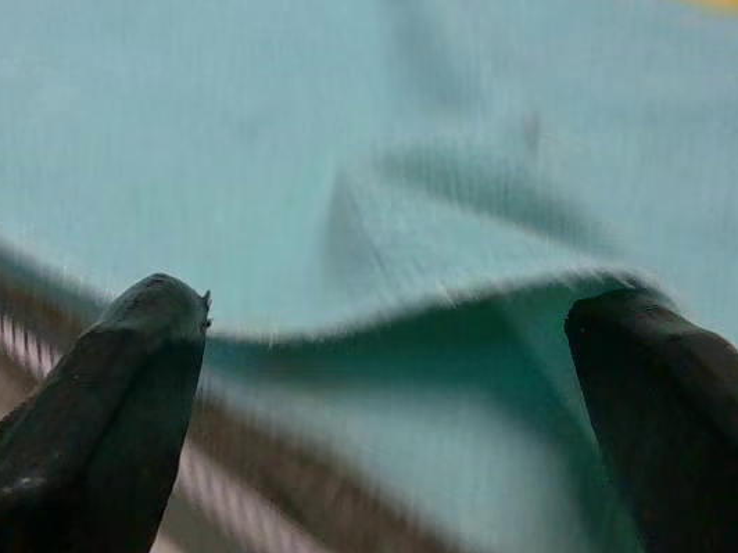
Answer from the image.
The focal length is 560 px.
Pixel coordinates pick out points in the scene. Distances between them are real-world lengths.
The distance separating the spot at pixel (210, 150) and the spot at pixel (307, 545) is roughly 11.1 cm.
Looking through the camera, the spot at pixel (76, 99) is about 16.8 cm away.
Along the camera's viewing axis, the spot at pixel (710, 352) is 7.1 cm out.
